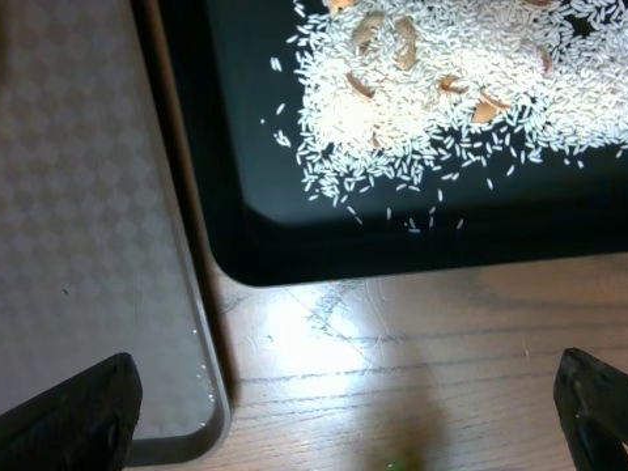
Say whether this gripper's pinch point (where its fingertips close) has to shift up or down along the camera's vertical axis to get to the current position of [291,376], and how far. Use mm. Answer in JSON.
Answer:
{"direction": "down", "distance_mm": 61}

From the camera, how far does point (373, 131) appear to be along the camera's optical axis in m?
0.234

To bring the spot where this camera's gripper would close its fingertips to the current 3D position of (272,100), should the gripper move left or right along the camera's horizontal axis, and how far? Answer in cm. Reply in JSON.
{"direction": "left", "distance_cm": 2.8}

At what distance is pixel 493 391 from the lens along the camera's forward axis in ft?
0.905

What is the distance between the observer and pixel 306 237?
259mm

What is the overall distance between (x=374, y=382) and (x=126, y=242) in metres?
0.185

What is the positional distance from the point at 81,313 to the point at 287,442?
0.547 feet

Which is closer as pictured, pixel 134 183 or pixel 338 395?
pixel 134 183

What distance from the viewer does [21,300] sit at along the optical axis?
0.962 feet

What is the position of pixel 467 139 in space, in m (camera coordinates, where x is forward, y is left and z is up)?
(0.230, -0.085, 0.053)

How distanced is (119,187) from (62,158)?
3.8cm

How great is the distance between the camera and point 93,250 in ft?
0.909

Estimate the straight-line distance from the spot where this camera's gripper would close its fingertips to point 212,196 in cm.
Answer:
16.2

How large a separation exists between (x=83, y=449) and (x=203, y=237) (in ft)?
0.622

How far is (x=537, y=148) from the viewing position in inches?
8.95

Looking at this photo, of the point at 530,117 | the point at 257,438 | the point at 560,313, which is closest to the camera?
the point at 530,117

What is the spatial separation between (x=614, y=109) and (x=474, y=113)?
0.243ft

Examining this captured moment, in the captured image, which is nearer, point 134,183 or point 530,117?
point 530,117

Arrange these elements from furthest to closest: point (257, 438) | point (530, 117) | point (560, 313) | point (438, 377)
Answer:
point (257, 438) > point (438, 377) > point (560, 313) > point (530, 117)

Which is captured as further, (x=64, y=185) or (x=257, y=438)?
(x=257, y=438)

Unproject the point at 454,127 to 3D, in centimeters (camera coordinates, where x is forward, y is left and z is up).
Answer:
(22.9, -7.8, 5.9)

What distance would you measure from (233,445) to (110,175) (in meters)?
0.204

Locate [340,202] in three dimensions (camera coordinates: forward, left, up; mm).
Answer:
(250, -16, 20)

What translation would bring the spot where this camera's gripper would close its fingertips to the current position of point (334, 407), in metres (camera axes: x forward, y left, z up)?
(0.197, -0.009, -0.084)

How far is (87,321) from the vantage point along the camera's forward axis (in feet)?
0.959

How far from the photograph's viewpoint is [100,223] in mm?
271

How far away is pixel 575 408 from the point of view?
0.085 metres
